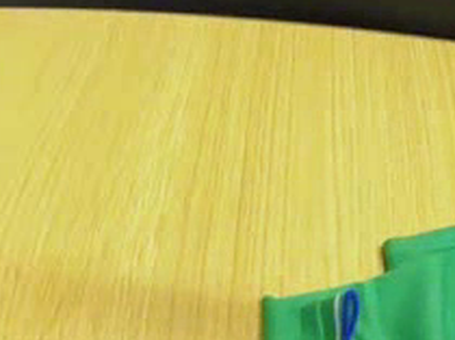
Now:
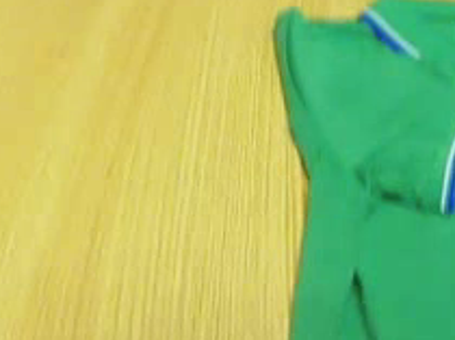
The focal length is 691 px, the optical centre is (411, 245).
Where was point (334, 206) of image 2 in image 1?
out of view
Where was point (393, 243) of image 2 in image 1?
out of view
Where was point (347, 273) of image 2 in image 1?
out of view
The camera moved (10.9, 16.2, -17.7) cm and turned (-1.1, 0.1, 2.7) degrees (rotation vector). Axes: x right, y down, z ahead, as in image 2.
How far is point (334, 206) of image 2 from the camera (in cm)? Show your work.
In image 1: out of view, so can't triangulate
Depth ≈ 35.6 cm
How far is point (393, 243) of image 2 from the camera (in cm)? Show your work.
In image 1: out of view, so can't triangulate
Depth ≈ 34.9 cm
